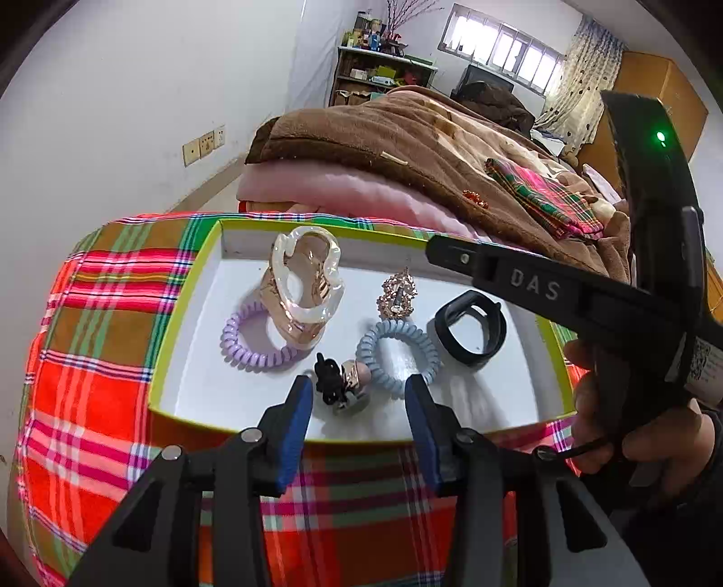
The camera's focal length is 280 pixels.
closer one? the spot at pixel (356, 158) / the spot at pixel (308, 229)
spot at pixel (308, 229)
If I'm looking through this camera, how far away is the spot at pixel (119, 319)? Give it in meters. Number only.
0.154
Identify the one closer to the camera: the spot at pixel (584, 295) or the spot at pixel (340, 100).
spot at pixel (584, 295)
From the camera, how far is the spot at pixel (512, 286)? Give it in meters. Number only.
0.083
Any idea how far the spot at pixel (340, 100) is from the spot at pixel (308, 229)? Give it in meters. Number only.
2.190
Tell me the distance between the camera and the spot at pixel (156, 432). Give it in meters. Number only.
0.124
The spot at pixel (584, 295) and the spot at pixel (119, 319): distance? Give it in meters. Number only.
0.263
